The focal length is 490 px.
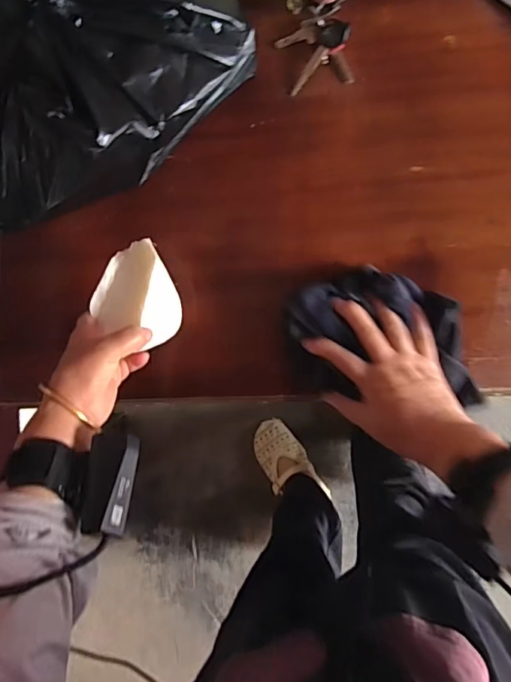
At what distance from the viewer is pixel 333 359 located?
0.491 metres

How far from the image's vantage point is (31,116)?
1.263ft

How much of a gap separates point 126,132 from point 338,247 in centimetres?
24.8

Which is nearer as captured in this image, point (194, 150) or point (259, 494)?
point (194, 150)

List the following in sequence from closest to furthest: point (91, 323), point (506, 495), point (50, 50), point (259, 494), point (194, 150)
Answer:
1. point (50, 50)
2. point (506, 495)
3. point (91, 323)
4. point (194, 150)
5. point (259, 494)

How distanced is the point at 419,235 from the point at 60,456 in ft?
1.274

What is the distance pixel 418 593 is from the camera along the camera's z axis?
58.6 centimetres

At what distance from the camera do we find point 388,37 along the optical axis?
0.479 m

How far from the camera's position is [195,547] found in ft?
4.188

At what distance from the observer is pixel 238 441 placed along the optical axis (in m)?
1.253

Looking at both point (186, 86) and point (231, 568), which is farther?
point (231, 568)

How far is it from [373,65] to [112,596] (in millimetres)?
1267

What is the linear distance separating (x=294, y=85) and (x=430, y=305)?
0.270 metres

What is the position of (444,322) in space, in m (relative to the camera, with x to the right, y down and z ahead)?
(0.179, -0.023, 0.487)

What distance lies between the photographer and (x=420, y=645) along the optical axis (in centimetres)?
44.5

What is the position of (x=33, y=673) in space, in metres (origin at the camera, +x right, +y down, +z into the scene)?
(-0.134, 0.192, 0.332)

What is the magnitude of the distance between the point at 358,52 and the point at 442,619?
567 millimetres

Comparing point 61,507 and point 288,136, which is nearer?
point 61,507

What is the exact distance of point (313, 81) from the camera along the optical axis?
49.0 cm

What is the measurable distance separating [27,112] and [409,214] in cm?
38.0

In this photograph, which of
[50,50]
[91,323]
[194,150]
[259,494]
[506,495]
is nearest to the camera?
[50,50]

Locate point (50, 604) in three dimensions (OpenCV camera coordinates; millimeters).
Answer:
(-134, 164, 351)

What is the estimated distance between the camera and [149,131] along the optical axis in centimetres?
40.1
